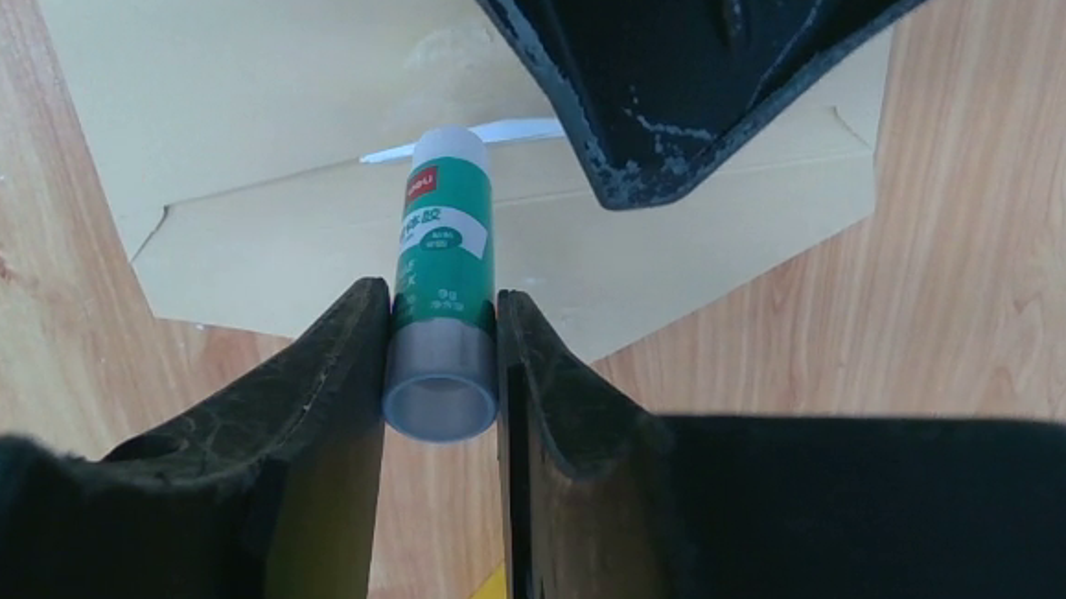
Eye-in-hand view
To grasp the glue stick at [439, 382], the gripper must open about 0.7 inches.
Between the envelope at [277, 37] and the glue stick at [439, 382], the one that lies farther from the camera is the envelope.
